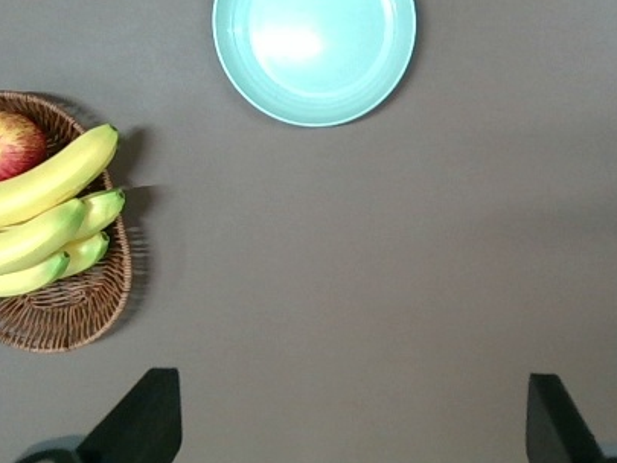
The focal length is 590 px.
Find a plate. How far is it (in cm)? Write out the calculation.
Pixel: (314, 22)
Edges: (212, 22), (415, 22)
Apparent size = 415 − 212 = 203 px
Actual size ≈ 19.9 cm
Depth = focal length × actual size ÷ apparent size = 590 × 19.9 ÷ 203 = 57.8 cm
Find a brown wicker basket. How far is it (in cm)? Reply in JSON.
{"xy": [63, 316], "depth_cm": 64.5}
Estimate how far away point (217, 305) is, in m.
0.653
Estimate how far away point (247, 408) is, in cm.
67.5
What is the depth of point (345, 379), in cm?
66.6
